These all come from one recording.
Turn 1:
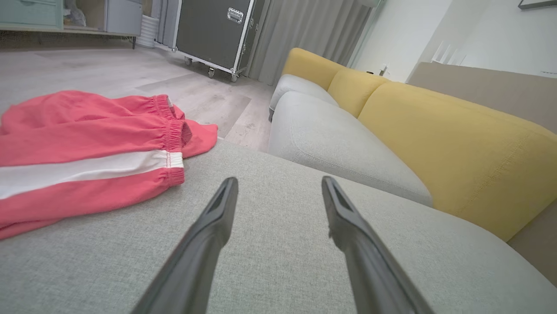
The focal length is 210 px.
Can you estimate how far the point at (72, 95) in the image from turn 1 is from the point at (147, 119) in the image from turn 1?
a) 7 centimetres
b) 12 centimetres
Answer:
b
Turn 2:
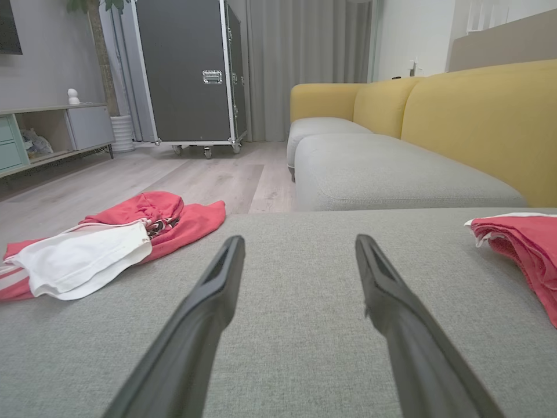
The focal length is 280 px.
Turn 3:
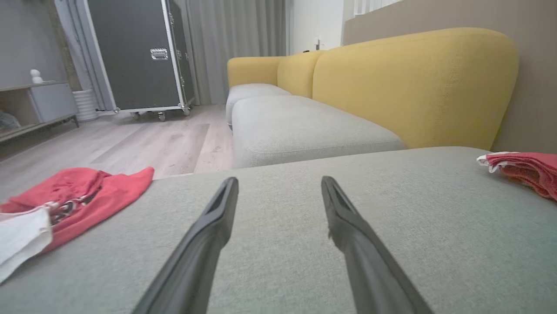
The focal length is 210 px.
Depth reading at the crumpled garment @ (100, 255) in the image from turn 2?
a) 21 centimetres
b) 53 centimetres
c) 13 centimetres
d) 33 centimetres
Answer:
d
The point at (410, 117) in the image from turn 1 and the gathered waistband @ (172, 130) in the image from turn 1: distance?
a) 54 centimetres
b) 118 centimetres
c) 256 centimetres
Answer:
b
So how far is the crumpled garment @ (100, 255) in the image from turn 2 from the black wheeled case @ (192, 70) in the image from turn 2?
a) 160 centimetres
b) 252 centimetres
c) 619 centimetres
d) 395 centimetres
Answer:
b
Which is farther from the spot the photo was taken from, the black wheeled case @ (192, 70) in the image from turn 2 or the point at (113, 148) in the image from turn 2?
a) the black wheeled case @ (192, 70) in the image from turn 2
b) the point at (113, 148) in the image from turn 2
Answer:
b
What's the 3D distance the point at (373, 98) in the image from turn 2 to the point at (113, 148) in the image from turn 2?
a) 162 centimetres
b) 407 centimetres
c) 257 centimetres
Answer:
c
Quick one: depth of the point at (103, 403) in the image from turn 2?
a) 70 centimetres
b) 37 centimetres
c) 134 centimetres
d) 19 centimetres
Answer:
d
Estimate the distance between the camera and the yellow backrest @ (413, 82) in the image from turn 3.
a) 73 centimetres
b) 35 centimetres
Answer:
a
